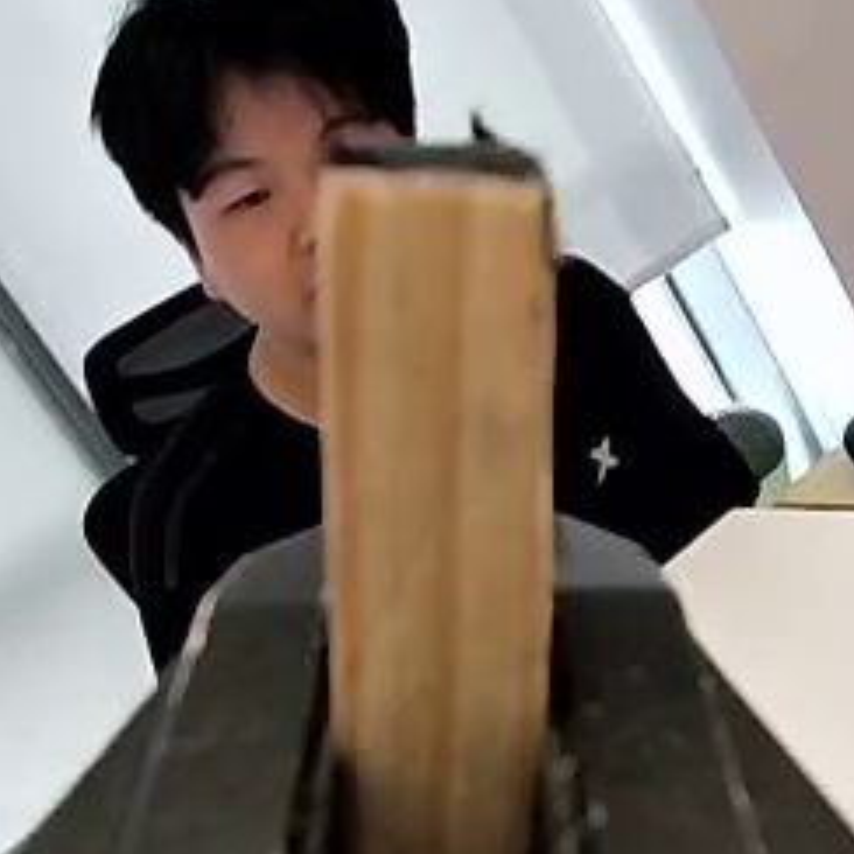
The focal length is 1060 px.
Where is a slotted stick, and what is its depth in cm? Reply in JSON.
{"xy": [435, 299], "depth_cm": 6.3}
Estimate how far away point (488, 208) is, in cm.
6.2
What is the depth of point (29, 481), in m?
1.478
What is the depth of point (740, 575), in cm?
66.1
